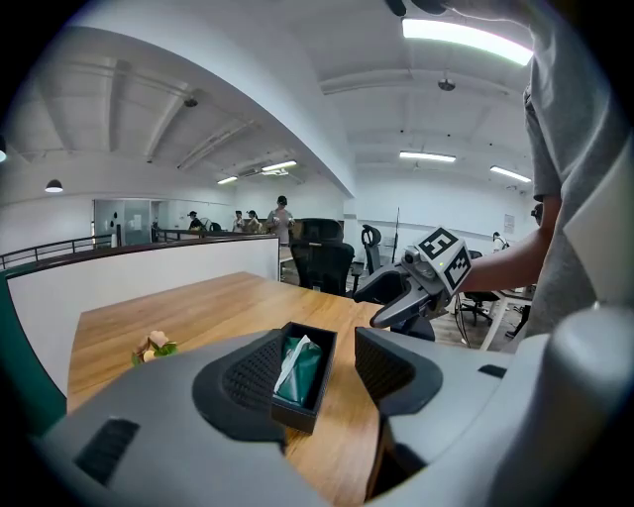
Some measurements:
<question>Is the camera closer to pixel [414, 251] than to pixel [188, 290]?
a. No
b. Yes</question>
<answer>b. Yes</answer>
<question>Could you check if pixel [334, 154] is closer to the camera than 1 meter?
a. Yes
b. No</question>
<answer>b. No</answer>
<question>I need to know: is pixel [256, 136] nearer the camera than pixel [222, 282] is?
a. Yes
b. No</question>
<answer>b. No</answer>
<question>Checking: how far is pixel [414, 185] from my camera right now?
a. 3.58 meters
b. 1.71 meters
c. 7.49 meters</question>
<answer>a. 3.58 meters</answer>
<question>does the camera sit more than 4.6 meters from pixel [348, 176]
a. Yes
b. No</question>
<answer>b. No</answer>
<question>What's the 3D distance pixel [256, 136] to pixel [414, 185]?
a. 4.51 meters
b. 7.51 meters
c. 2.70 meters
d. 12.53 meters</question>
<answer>a. 4.51 meters</answer>
